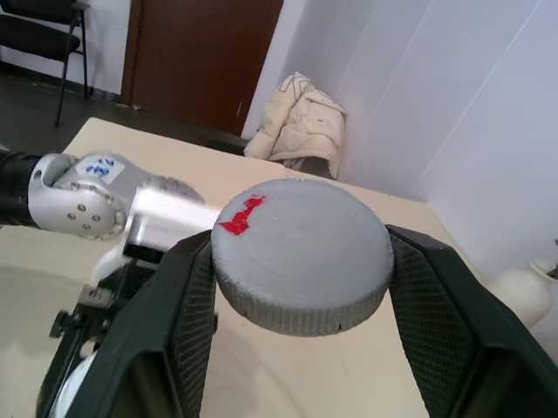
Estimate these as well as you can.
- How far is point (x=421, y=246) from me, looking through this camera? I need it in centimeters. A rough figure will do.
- roughly 8 cm
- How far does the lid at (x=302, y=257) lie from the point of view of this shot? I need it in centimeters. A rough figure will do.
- roughly 9 cm
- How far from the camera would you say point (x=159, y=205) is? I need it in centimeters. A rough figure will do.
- roughly 17 cm
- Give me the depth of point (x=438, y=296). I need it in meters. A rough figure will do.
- roughly 0.07 m
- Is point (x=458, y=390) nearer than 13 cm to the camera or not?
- yes
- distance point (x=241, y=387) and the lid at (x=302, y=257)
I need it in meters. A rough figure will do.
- roughly 0.30 m
